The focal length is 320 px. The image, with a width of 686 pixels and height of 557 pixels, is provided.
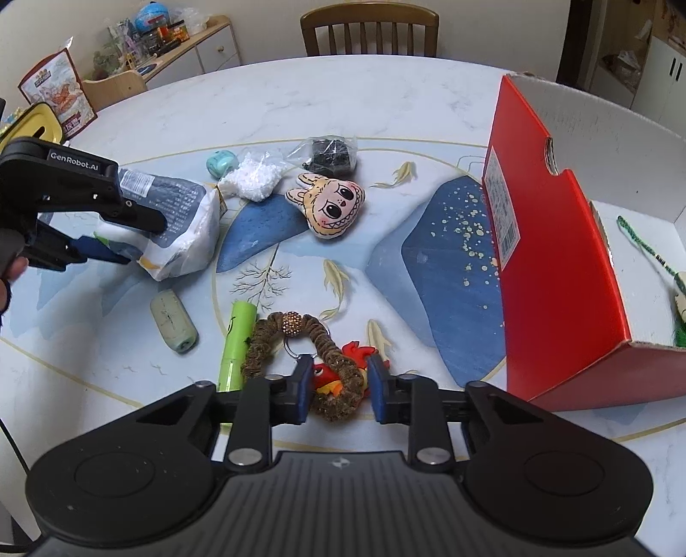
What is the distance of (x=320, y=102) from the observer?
1.209ft

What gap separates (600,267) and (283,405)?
0.118 m

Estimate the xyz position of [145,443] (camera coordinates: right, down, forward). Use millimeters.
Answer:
(-41, 33, 52)

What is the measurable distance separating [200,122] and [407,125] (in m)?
0.286

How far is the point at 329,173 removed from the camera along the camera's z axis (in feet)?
0.847

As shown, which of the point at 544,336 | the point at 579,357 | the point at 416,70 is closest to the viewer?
the point at 579,357

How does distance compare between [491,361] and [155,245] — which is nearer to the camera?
[491,361]

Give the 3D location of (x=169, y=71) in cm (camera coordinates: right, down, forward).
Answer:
(-45.9, -57.3, 62.3)

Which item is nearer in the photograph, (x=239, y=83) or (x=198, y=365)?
(x=198, y=365)

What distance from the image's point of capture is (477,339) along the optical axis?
189 mm

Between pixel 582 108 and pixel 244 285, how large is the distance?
307mm

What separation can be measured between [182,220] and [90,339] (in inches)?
5.51

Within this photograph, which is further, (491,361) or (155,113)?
(155,113)

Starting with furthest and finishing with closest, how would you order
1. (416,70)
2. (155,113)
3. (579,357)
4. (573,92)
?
(155,113) > (416,70) > (573,92) > (579,357)

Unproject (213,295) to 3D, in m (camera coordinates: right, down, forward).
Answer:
(-0.095, 0.007, 0.226)

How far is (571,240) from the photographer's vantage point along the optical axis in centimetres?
11.0

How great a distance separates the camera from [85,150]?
1.435 ft

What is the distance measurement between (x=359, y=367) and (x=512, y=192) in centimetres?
14.9

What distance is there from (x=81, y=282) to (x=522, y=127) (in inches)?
15.85

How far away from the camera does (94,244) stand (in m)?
0.206

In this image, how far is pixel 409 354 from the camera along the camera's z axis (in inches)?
7.47

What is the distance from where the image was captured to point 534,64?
859 millimetres

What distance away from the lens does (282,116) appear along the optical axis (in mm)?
357
